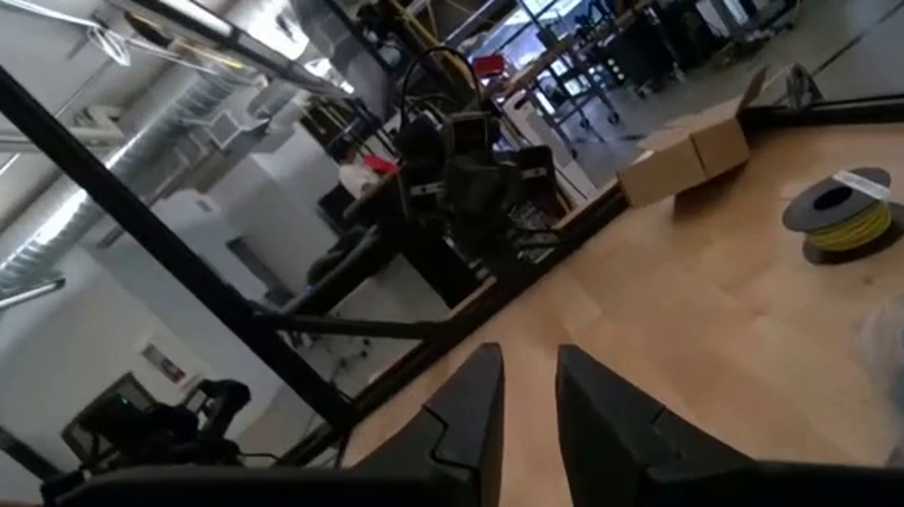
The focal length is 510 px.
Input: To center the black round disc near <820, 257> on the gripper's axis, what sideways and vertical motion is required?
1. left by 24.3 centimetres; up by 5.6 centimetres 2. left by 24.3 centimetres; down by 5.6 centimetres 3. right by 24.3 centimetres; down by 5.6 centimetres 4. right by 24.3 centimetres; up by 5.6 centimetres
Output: 3.
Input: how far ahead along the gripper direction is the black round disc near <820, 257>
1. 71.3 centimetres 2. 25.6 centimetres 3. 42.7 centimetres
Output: 2.
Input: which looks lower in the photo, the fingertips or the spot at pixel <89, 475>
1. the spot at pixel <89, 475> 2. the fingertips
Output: 1.
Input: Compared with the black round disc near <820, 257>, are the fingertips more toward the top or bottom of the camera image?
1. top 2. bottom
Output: 2.
